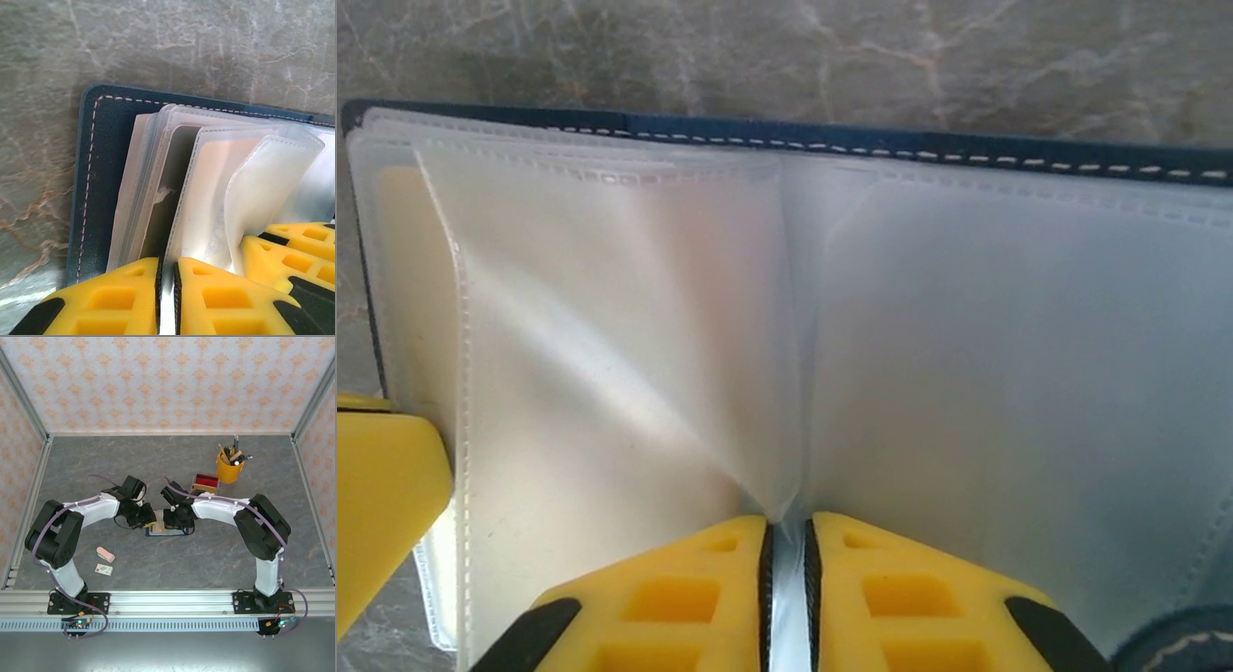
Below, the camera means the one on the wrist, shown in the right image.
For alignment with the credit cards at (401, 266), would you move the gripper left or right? left
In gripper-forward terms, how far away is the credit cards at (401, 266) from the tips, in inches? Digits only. 1
